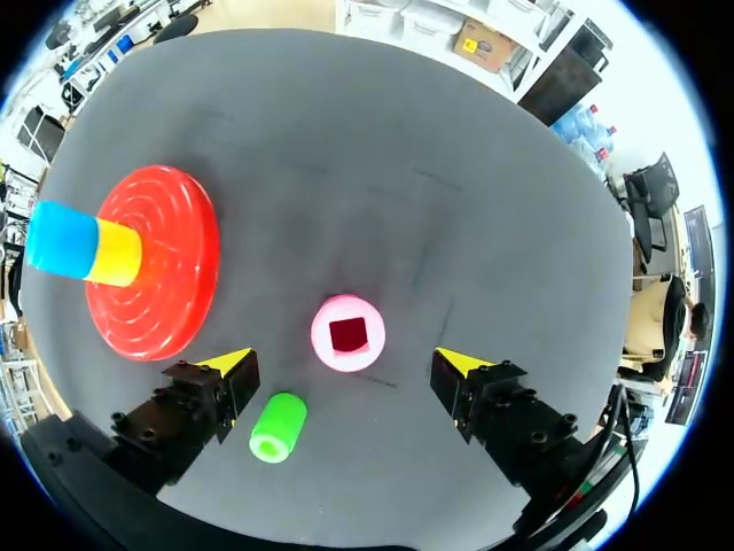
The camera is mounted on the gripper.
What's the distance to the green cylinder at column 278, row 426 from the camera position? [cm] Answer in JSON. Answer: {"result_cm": 11.1}
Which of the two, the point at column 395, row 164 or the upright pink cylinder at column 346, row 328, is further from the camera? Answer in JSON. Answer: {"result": "point at column 395, row 164"}
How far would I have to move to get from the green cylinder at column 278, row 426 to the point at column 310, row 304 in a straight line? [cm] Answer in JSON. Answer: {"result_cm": 8.3}
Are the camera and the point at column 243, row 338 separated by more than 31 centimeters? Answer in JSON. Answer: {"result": false}
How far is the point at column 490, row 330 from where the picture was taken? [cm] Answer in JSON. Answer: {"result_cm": 16.6}
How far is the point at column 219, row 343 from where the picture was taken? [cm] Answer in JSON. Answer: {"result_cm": 15.5}
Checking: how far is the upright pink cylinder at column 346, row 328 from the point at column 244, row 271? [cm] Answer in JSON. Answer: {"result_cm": 9.5}
